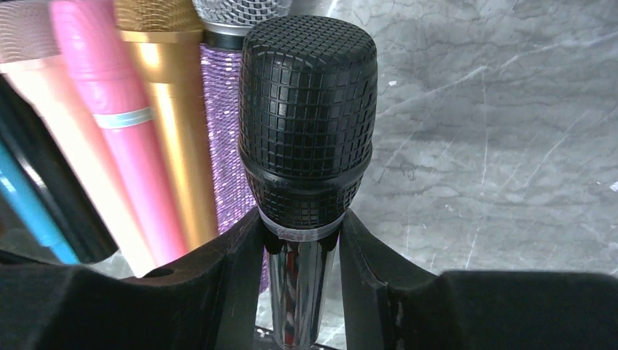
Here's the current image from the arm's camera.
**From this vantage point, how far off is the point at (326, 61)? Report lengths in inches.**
3 inches.

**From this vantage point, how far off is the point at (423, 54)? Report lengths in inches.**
7 inches.

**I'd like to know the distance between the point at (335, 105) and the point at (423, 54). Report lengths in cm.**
10 centimeters.

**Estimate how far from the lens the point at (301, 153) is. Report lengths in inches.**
4 inches.

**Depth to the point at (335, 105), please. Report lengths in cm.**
9 centimeters.

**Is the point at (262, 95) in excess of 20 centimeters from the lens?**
No.

